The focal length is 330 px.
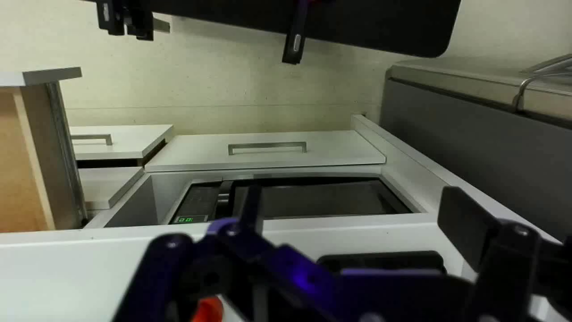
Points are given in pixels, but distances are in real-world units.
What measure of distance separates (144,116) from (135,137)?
25.2 cm

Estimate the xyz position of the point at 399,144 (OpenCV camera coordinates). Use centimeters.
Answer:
(30.5, -5.1, 90.6)

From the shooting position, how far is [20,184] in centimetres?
61.4

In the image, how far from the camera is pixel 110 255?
1.652 feet

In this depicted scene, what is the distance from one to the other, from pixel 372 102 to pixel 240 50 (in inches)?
21.86

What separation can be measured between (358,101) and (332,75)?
150mm

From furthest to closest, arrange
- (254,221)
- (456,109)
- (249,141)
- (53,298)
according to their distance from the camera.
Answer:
(249,141) → (456,109) → (53,298) → (254,221)

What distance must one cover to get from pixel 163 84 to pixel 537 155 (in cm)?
114.5

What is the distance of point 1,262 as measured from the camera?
0.492 metres

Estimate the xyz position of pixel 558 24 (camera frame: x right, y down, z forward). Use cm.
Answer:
(101.5, -51.8, 123.4)

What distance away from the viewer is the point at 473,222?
0.426ft

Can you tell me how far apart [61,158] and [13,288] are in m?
0.223

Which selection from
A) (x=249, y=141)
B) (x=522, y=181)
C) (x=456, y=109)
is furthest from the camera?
(x=249, y=141)

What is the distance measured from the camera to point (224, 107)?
4.163 ft

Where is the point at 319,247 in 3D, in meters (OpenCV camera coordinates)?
(0.049, 0.138, 0.531)

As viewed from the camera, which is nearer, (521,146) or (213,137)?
(521,146)

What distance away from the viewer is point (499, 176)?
0.726 metres

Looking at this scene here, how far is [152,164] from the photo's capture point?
2.952 feet

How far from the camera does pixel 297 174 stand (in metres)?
0.909

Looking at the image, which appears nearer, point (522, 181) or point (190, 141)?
point (522, 181)

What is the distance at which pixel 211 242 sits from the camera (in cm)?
11.5

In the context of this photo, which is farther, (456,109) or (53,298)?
(456,109)

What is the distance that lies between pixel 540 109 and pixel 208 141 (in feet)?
2.976
